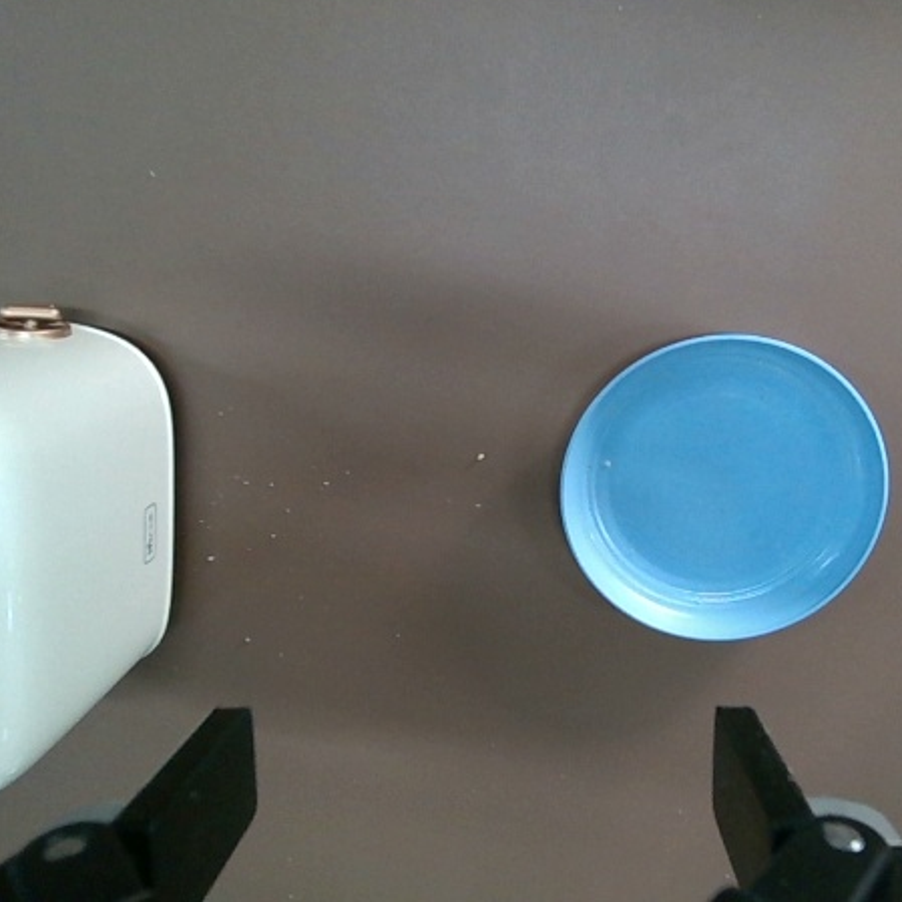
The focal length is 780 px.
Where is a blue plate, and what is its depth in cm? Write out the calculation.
Location: (724, 471)
Opposite edges: (561, 487), (886, 487)
Size in pixels = 886 − 561 = 325 px
Physical size ≈ 19.7 cm
Depth = focal length × physical size ÷ size in pixels = 780 × 19.7 ÷ 325 = 47.3 cm
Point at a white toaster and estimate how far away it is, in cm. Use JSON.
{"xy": [29, 418], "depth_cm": 36.6}
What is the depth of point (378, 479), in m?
0.507
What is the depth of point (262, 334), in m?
0.483
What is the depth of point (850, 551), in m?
0.484
